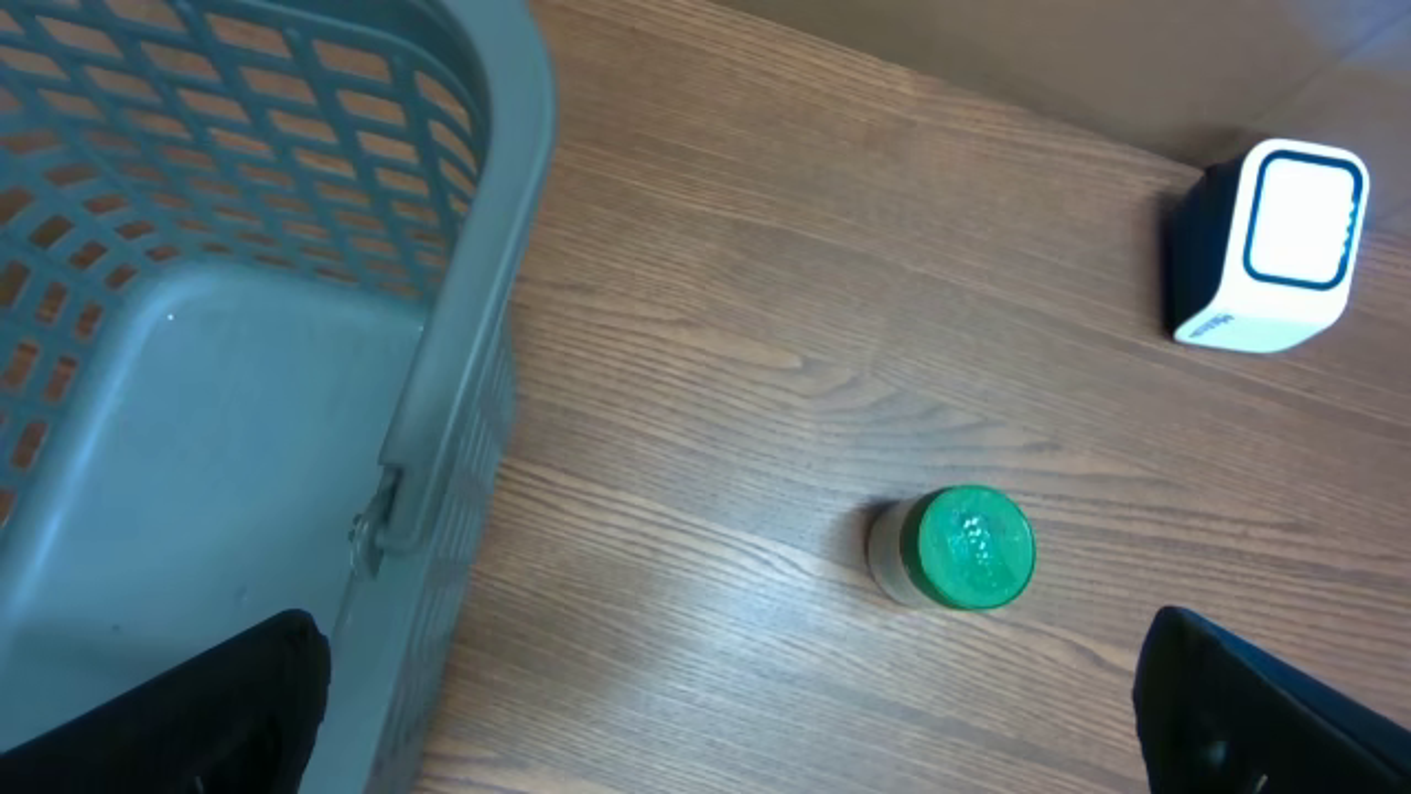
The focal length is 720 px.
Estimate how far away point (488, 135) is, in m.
0.19
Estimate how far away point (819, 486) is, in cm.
46.2
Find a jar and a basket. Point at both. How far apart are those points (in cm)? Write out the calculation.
Jar: at (953, 548), depth ≈ 37.3 cm
Basket: at (276, 155), depth ≈ 30.5 cm
Gap across the image ≈ 36.2 cm
Depth gap = 37.3 − 30.5 = 6.8 cm
Straight-line distance = √(gap across the image² + depth gap²) = √(36.2² + 6.8²) = 36.8 cm
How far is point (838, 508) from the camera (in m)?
0.46
